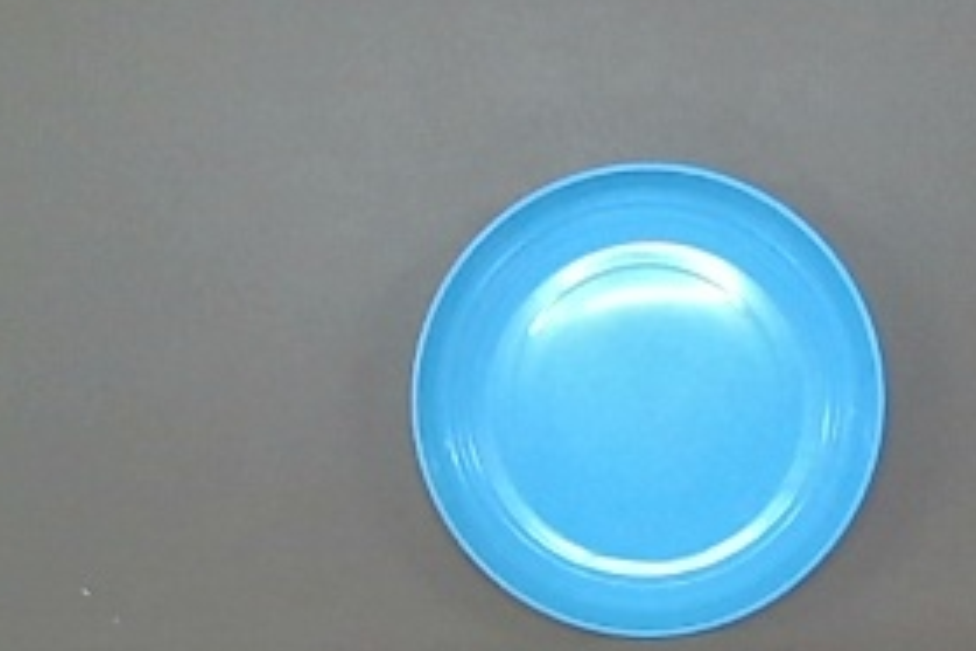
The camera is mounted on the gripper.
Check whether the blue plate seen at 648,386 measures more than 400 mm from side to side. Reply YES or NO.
NO.

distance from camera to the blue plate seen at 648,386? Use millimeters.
583

